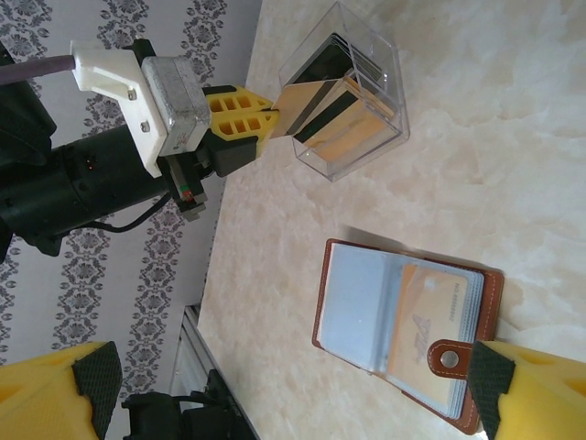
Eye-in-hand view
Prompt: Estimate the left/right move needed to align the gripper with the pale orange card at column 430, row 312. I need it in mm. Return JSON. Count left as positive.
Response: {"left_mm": -95}

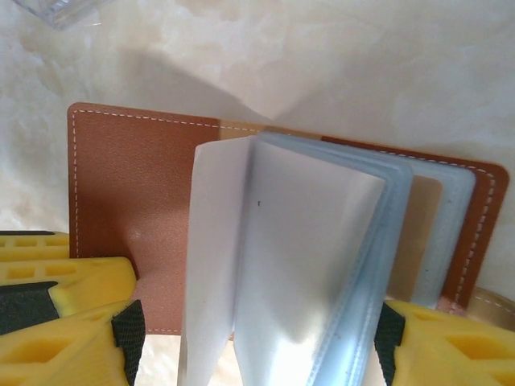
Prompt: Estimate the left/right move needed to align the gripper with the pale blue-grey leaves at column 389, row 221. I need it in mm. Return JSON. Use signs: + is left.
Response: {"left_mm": -33}

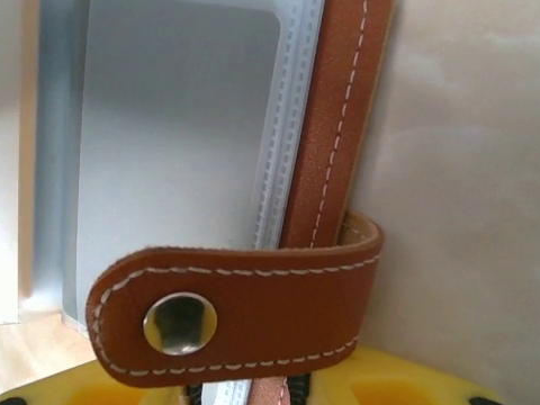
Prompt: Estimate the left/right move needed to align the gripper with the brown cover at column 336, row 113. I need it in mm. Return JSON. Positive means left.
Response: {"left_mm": -15}

